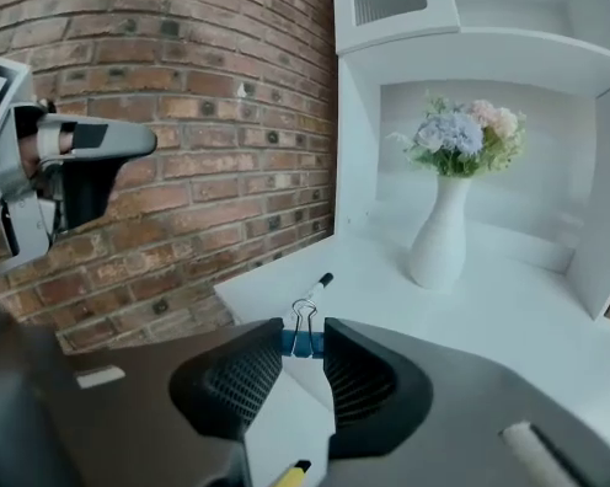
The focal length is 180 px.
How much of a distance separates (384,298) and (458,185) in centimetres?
21.6

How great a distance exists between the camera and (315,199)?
0.638 metres

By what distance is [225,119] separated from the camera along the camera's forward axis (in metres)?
0.339

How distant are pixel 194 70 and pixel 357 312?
539 millimetres

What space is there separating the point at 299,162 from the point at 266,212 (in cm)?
18.5

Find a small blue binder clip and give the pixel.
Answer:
[304, 341]

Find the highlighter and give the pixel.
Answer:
[281,485]

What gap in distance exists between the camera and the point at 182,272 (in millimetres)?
379

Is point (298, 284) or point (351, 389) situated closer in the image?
point (351, 389)

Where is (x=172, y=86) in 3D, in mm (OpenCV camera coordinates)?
(-255, -293, 238)

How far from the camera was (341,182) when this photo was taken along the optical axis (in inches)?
18.83

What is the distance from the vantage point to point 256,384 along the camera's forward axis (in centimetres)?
8.6

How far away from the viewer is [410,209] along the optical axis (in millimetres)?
619

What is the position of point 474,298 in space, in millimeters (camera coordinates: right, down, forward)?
(308, 106, 264)

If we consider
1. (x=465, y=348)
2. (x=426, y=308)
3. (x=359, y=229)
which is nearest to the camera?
(x=465, y=348)

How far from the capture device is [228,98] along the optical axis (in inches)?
12.72

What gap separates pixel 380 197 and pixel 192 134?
64.0 cm

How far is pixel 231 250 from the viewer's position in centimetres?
46.0

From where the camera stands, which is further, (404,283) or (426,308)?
(404,283)
